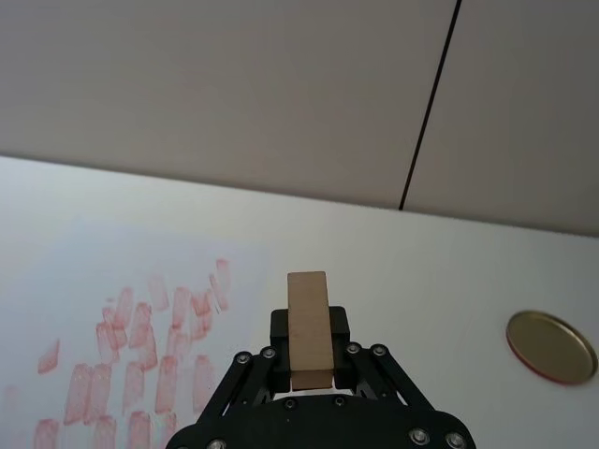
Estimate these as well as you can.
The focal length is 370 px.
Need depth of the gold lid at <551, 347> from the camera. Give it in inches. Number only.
12.0
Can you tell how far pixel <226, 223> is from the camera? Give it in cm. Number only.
39.3
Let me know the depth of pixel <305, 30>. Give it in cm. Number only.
33.2
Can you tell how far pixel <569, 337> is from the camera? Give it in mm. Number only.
314
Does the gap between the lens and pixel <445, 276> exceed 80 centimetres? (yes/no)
No.
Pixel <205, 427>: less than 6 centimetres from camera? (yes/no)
No.
